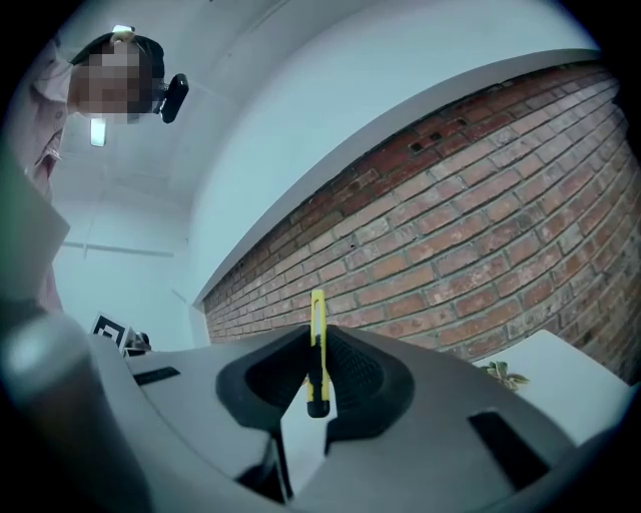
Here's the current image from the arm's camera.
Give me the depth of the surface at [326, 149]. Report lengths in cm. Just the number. 39.6
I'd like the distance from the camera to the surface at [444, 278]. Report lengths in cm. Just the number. 31.6
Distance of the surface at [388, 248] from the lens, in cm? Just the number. 41.1
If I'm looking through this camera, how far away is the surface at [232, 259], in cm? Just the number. 80.7
